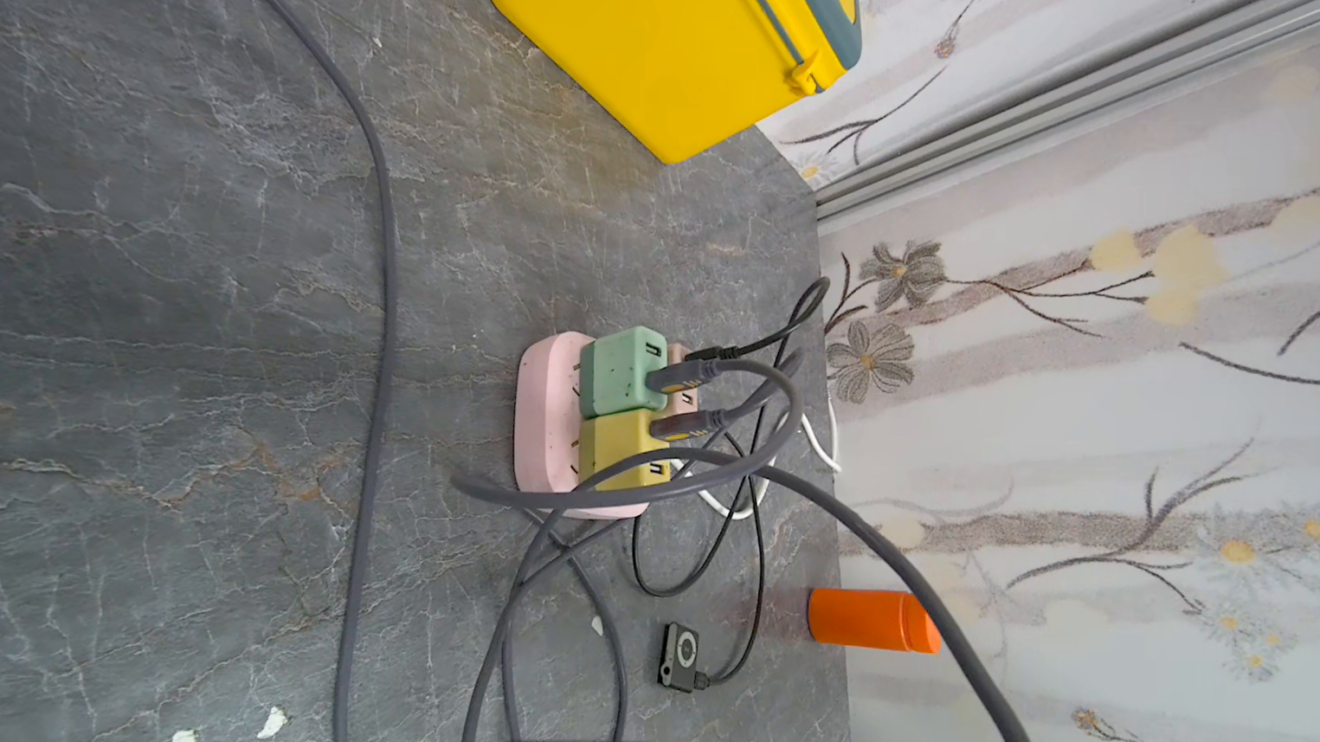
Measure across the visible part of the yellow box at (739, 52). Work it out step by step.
True size ≈ 20.5 cm
Edges: (544, 52), (859, 52)
Apparent size = 859 − 544 = 315 px
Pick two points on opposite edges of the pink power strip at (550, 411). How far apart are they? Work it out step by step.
True size ≈ 3.7 cm
Edges: (516, 408), (580, 414)
Apparent size = √((580 − 516)² + (414 − 408)²) = 64 px
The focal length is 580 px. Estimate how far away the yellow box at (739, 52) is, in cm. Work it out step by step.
Depth = focal length × true size ÷ apparent size = 580 × 20.5 ÷ 315 = 37.7 cm
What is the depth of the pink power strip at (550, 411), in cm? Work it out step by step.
Depth = focal length × true size ÷ apparent size = 580 × 3.7 ÷ 64 = 33.5 cm
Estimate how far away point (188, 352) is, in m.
0.219
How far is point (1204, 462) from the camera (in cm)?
55.0
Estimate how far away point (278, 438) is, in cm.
23.9
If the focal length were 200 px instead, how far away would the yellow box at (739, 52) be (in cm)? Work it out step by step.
Depth = focal length × true size ÷ apparent size = 200 × 20.5 ÷ 315 = 13.0 cm
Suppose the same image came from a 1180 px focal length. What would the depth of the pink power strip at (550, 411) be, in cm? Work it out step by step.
Depth = focal length × true size ÷ apparent size = 1180 × 3.7 ÷ 64 = 68.2 cm
